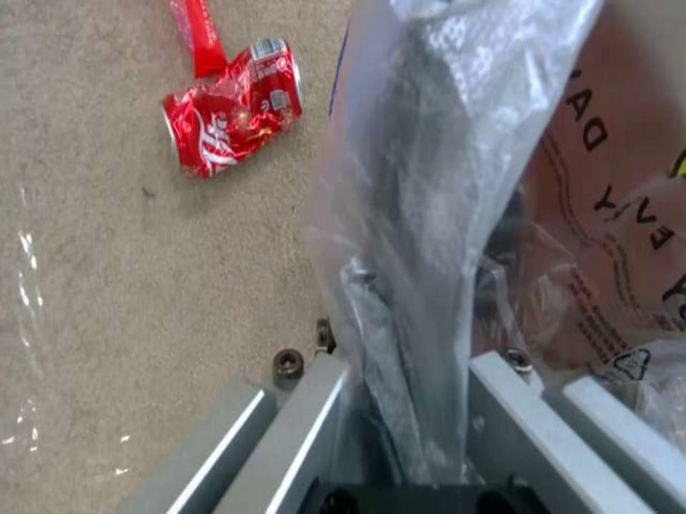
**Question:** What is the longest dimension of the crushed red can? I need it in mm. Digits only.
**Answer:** 127

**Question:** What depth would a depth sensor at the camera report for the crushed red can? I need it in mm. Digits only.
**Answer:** 328

